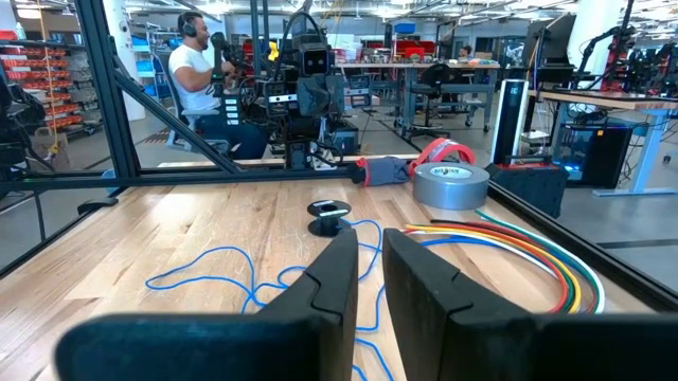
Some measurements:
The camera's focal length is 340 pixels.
How far is the small black spool at (323, 227) from the end of the gripper fingers? Tell me briefly. From the end effector fingertips to the small black spool at (323, 227) it is 40.1 cm.
